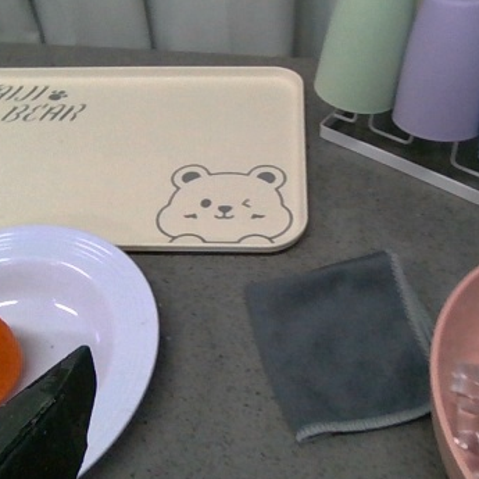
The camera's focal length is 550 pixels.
Prompt: Is the grey cloth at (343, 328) at a distance of less than 10 cm from the tips of the gripper fingers? (yes/no)
Response: No.

